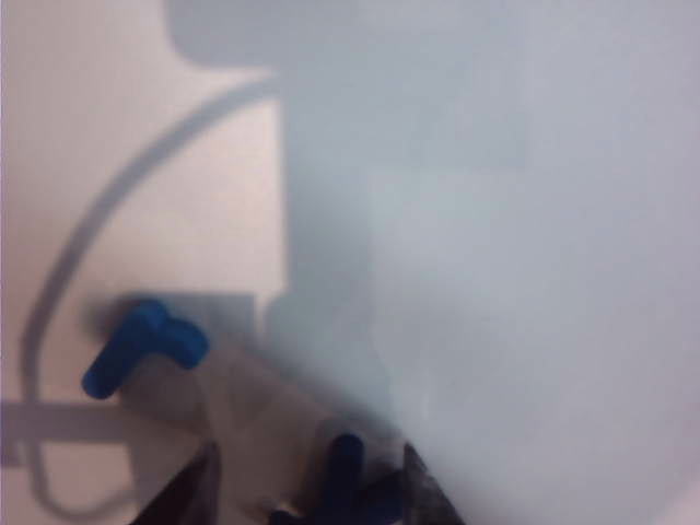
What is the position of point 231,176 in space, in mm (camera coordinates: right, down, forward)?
(-22, -15, 89)

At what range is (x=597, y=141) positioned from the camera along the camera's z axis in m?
0.086

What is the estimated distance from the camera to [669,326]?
0.098m

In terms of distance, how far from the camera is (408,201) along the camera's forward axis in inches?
3.54

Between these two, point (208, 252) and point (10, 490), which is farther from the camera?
point (10, 490)

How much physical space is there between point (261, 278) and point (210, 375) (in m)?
0.025

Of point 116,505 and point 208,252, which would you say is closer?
point 208,252

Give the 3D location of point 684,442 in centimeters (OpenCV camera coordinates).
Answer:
(7.1, 3.9, 10.7)

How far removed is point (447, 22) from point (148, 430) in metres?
0.100

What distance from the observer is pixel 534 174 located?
8.8 cm

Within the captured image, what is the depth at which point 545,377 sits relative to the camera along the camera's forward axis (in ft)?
0.335

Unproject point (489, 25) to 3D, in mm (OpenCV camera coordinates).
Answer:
(21, -38, 80)

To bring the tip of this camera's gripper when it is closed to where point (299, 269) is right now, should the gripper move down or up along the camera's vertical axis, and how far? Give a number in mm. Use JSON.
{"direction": "up", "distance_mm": 36}

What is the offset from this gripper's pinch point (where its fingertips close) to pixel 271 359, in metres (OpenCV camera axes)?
(-0.008, -0.017, 0.006)

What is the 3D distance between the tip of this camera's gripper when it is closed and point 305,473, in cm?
1.9

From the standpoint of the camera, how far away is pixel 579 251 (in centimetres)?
9.3

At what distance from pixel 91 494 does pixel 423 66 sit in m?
0.117

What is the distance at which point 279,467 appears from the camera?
0.366 ft

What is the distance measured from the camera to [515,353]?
0.100m

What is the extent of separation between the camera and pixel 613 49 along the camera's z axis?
81mm

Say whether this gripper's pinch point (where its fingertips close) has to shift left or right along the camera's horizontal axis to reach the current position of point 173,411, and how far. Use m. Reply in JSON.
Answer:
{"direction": "left", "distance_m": 0.030}

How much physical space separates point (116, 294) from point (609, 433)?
106mm

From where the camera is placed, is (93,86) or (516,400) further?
(516,400)

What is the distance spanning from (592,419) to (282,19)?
9.8cm

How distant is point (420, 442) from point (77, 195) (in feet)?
0.277
